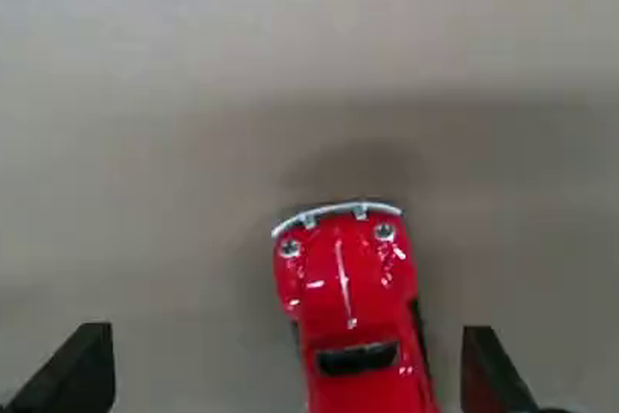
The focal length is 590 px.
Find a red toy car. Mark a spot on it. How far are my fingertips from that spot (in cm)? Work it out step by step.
Where the fingertips would meet: at (291, 334), depth ≈ 15.6 cm
Red toy car: at (342, 259), depth ≈ 18.5 cm
Ahead = object depth − fingertip depth = 18.5 − 15.6 = 2.9 cm
Right of the fingertips ≈ 1.4 cm
Down from the fingertips ≈ -1.4 cm
Distance = √(ahead² + right² + down²) = √(2.9² + 1.4² + (-1.4)²) = 3.5 cm
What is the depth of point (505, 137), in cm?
20.0
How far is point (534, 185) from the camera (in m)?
0.203
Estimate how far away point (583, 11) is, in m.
0.192
